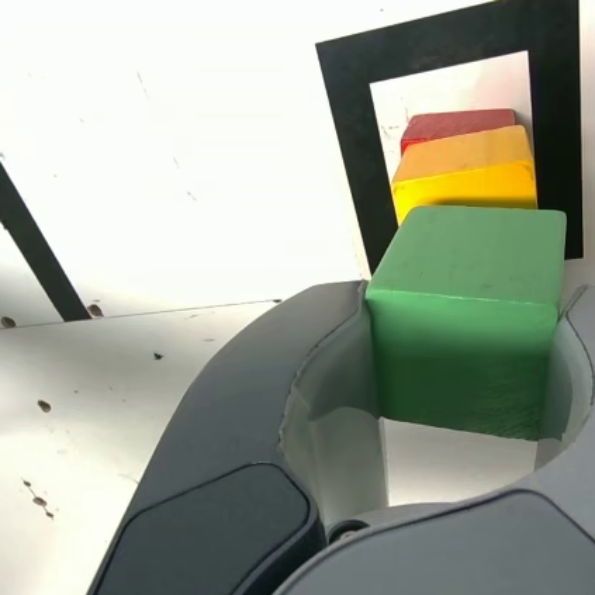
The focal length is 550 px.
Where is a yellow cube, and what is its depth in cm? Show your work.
Pixel: (484, 168)
Opposite edges: (393, 182), (534, 165)
Span in pixels = √((534 - 393)² + (182 - 165)²) = 142 px
True span ≈ 4.0 cm
Distance from the camera = focal length × true span / span in pixels = 550 × 4.0 / 142 = 15.5 cm
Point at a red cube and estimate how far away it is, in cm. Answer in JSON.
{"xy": [435, 125], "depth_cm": 20.5}
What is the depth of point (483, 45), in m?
0.205
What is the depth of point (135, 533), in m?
0.069
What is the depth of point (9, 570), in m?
0.513
